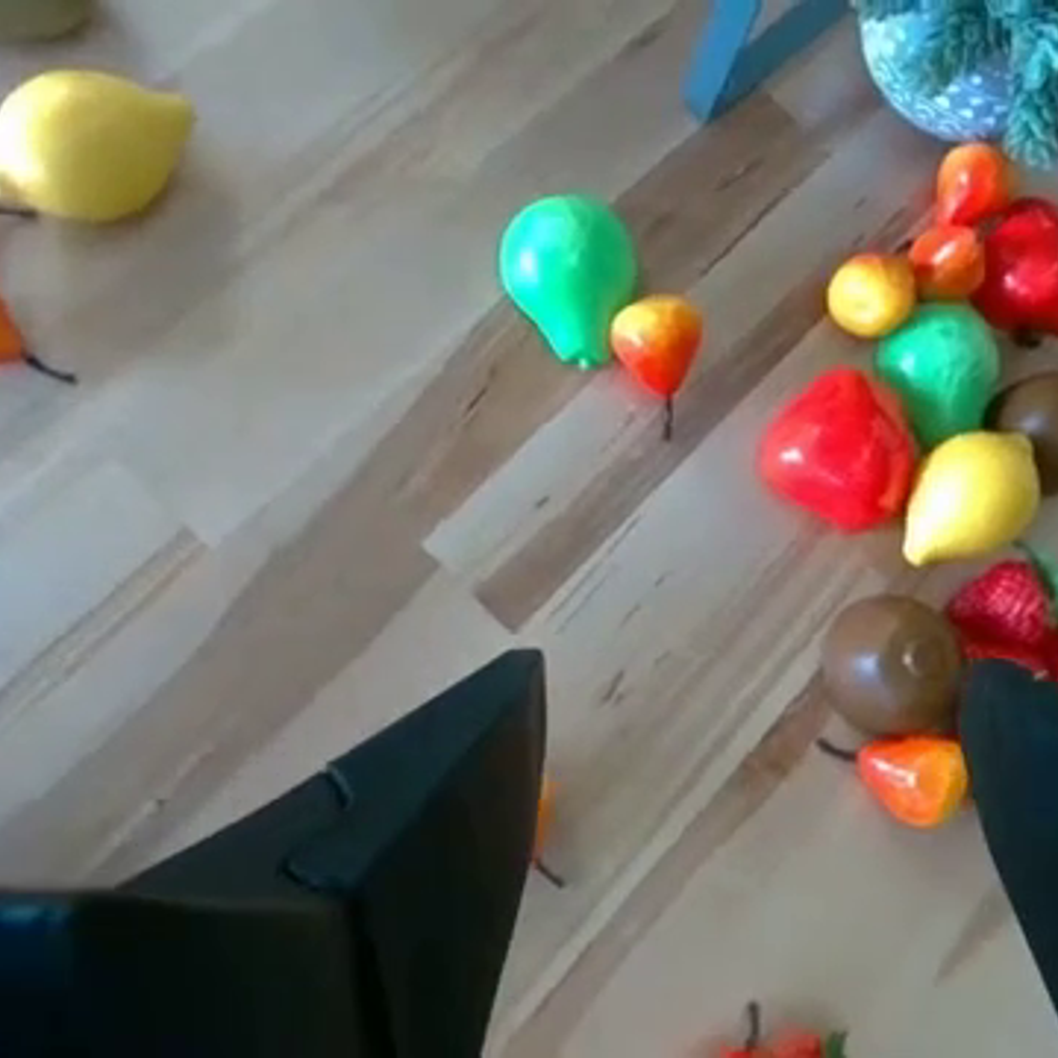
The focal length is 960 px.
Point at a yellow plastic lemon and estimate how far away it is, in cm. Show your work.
Position in the image: (89, 133)
Edge pixels: (64, 215), (107, 75)
Size in the image = √((107 - 64)² + (215 - 75)²) = 146 px
Actual size ≈ 4.7 cm
Distance from the camera = focal length · actual size / size in the image = 960 · 4.7 / 146 = 30.9 cm
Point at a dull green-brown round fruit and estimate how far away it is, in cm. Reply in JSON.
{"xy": [1056, 407], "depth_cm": 36.3}
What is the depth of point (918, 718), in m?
0.329
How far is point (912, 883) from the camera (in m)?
0.346
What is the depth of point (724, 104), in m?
0.374
